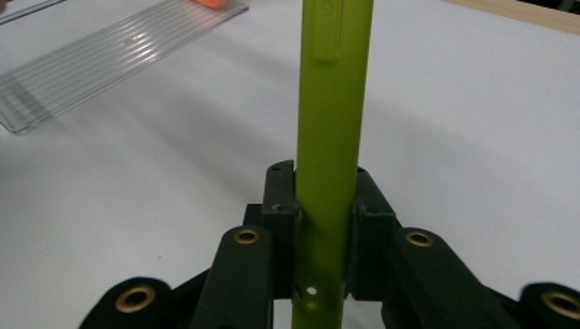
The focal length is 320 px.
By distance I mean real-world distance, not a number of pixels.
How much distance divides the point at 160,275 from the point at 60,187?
0.101 meters

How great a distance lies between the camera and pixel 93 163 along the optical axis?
21.5cm

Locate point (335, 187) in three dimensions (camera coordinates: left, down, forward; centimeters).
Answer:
(-1.1, 0.6, 7.8)

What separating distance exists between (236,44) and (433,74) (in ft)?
0.591

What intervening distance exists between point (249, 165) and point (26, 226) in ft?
0.457

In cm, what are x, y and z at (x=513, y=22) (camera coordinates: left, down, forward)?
(-21.6, -13.7, 30.6)

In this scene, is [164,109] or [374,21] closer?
[164,109]

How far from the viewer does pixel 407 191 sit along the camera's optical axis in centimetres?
19.3

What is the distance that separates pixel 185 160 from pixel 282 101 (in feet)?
0.288

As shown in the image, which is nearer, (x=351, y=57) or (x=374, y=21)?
(x=351, y=57)

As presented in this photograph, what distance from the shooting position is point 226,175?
205 millimetres

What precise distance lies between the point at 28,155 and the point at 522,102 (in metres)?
0.365

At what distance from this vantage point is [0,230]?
0.186 m

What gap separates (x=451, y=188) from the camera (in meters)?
0.193

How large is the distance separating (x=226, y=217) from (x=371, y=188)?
0.119m

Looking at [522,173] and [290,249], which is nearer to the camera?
[290,249]

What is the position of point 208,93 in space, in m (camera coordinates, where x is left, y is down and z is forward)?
(0.067, -0.058, 0.257)

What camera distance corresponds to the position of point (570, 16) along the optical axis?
1.152 ft

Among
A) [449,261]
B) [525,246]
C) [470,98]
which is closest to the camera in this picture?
[449,261]

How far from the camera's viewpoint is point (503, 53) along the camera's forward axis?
27.7 centimetres

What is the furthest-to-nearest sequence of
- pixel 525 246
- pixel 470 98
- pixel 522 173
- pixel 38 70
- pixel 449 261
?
pixel 38 70
pixel 470 98
pixel 522 173
pixel 525 246
pixel 449 261

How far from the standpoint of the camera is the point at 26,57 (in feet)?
1.000

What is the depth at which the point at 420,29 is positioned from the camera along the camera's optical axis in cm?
30.5
